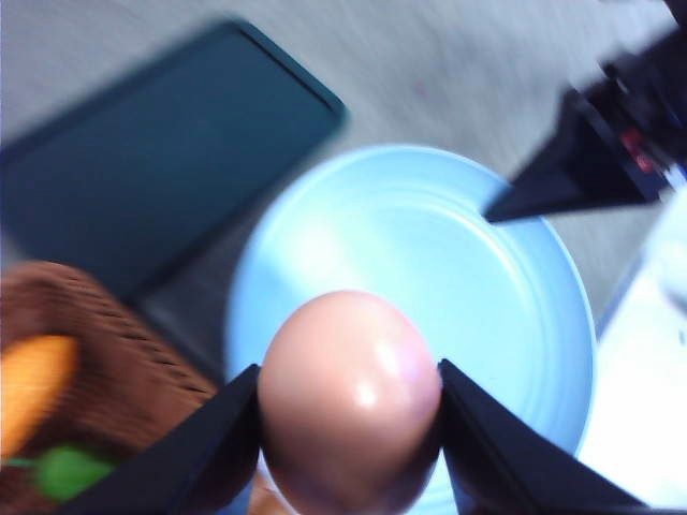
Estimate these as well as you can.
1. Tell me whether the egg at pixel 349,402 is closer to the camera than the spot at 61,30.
yes
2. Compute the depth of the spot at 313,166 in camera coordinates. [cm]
Around 41.4 centimetres.
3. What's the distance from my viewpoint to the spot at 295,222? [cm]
Roughly 25.4 centimetres from the viewpoint.
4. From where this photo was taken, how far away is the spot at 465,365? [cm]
Maybe 27.5 centimetres.
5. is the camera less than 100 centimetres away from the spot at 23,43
yes
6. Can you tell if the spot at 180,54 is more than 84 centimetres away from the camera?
no
